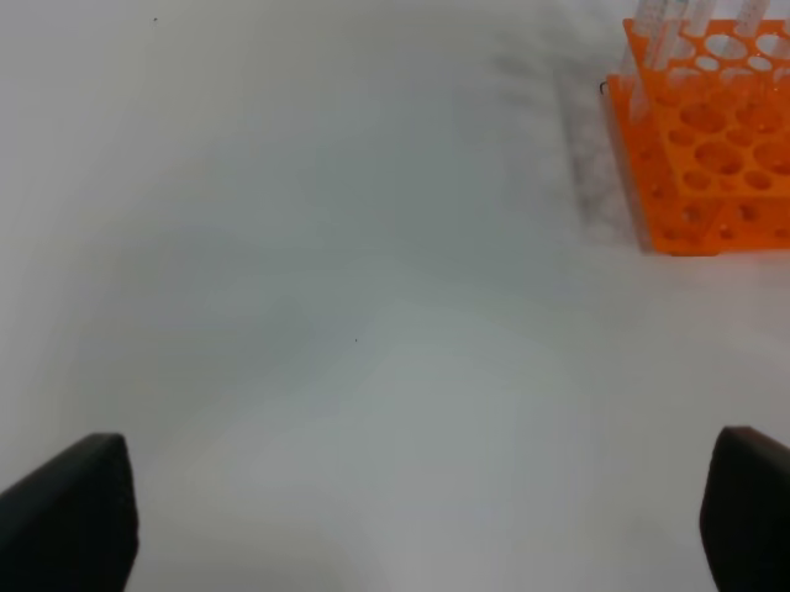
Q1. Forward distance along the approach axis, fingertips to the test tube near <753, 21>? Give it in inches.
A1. 13.8 in

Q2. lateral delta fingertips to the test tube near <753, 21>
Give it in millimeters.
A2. 197 mm to the right

